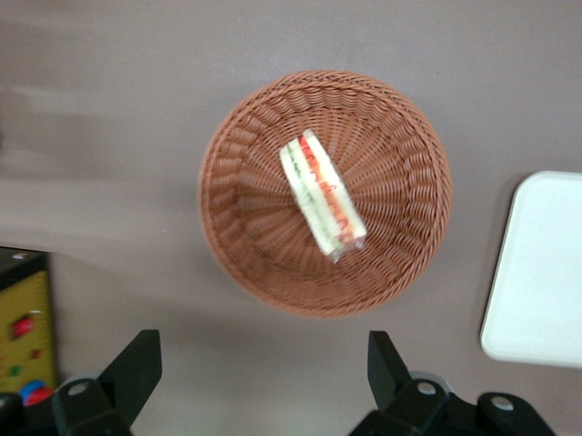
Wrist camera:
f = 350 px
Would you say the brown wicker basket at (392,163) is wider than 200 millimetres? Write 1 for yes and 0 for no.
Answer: 1
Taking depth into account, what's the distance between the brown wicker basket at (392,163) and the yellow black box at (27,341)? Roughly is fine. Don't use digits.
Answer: five hundred forty-one millimetres
